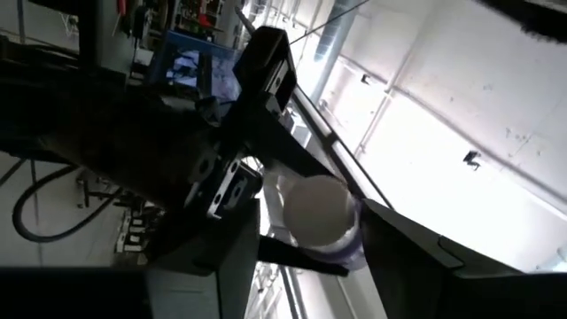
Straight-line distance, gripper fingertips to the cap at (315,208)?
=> 3 mm.
